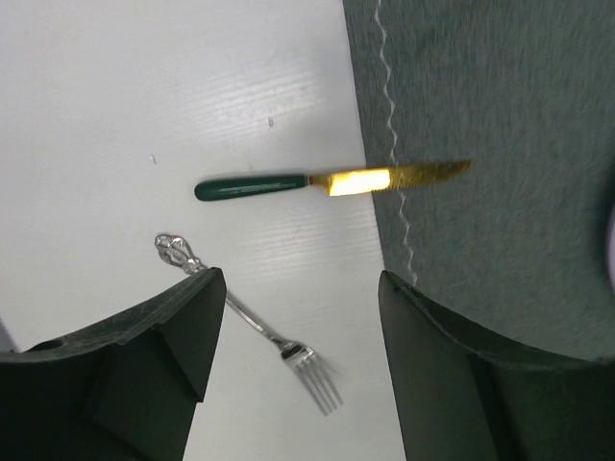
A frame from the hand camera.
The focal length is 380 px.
Q1. can u tell if the knife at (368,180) is left or right of gripper
A1. Right

Q2. Measure the gap from the fingertips to the grey placemat at (503,85). Measure in millimeters. No need to be exact.
A2. 192 millimeters

Q3. Measured only along the gripper's pointing direction, how far away from the fingertips is the knife (millimeters)? No need to be exact.
A3. 117 millimeters

